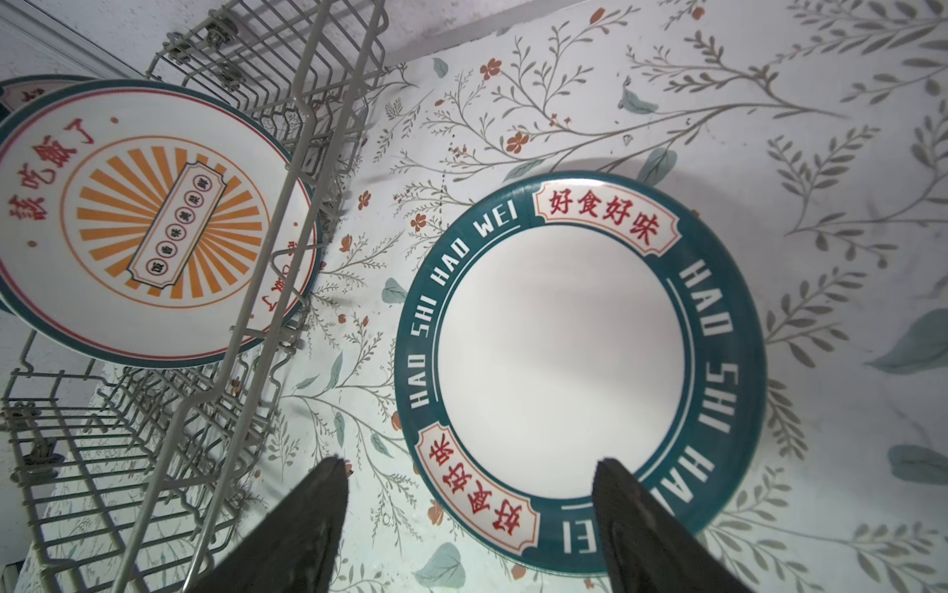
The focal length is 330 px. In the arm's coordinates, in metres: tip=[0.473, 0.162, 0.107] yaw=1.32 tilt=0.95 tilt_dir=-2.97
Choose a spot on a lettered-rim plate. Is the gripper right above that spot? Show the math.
Lettered-rim plate: at (702, 455)
Where the gripper would land: (552, 455)
Error right in the image ≈ 0.063 m
Error up in the image ≈ 0.002 m
Image right, in the arm's axes = (cos(yaw), sin(yaw)) = (cos(1.32), sin(1.32)) = (0.248, 0.969)
Image up, in the arm's axes = (-sin(yaw), cos(yaw)) = (-0.969, 0.248)
Move = error right × image right + error up × image up = 0.063 × (0.248, 0.969) + 0.002 × (-0.969, 0.248) = (0.014, 0.062) m
Goal = tip + move = (0.473, 0.162) + (0.014, 0.062) = (0.487, 0.224) m
Length of the move = √(0.014² + 0.062²) = 0.064 m
Lined up (within 0.02 m)? 0.064 ≥ 0.02, so no
